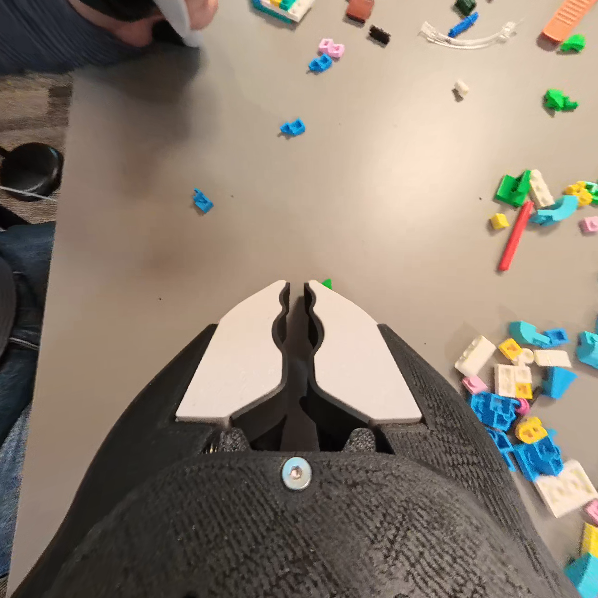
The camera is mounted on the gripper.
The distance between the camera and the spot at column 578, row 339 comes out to 14.1cm.
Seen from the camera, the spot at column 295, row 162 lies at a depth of 16.7cm.
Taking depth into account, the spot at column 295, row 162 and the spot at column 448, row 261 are 11.6cm apart.
